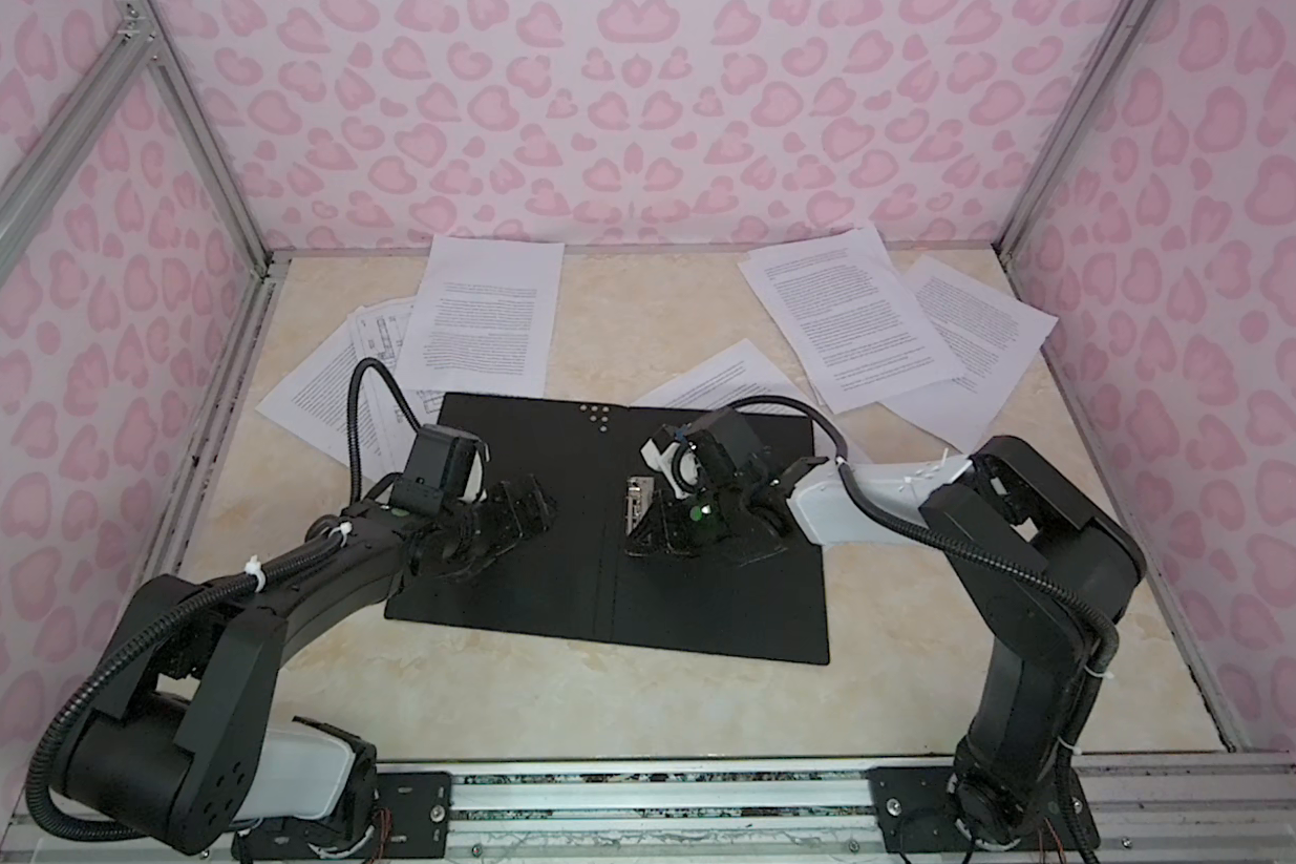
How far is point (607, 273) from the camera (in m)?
1.211
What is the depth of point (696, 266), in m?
1.219
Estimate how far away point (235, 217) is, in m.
1.185
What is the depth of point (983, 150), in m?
1.132
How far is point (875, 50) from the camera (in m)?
1.019
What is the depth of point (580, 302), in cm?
117.0
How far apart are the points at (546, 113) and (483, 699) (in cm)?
73.2
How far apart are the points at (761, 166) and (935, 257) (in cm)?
32.3
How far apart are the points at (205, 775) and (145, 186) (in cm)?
78.7
